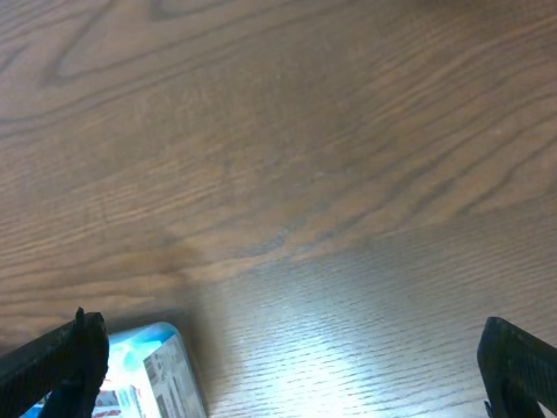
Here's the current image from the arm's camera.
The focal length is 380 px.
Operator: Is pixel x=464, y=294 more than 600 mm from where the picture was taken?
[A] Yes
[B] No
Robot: B
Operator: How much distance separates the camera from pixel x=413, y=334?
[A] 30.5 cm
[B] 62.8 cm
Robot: A
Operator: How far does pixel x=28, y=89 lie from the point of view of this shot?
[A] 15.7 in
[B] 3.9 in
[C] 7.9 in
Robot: A
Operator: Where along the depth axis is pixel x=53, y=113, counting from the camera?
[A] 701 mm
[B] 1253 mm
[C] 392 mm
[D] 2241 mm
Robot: C
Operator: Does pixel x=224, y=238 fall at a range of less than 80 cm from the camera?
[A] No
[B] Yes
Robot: B
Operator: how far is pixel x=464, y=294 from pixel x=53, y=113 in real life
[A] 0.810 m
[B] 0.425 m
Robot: B
